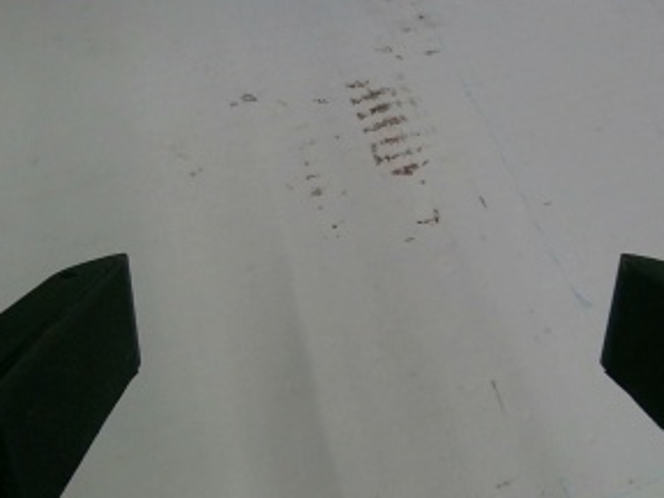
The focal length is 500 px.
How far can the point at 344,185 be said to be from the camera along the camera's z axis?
28.2 cm

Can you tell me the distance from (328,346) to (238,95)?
0.159 meters

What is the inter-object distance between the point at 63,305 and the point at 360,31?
0.304 meters

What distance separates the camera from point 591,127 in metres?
0.319

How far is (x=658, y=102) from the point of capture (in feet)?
1.094

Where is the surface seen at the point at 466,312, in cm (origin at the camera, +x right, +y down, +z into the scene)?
(7.0, 3.3, 26.1)

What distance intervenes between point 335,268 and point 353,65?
13.9 centimetres

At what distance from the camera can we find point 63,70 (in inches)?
11.50

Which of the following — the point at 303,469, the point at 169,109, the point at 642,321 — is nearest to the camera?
the point at 642,321

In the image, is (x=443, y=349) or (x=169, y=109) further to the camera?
(x=169, y=109)

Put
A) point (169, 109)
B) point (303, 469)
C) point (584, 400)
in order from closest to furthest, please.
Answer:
1. point (303, 469)
2. point (584, 400)
3. point (169, 109)

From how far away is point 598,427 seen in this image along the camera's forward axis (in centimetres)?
24.5

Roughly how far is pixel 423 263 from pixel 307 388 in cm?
8.9

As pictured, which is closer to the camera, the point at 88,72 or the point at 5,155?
the point at 5,155

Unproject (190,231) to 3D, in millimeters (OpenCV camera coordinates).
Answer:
(-74, -9, 262)

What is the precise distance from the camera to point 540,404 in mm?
246

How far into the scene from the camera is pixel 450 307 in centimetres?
26.1

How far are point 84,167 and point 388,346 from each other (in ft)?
0.619

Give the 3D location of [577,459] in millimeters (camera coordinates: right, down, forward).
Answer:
(116, 100, 238)

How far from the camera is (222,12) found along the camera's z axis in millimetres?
323

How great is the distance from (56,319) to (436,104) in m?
0.282

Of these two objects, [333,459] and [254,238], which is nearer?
[333,459]

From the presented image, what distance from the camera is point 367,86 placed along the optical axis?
0.312m
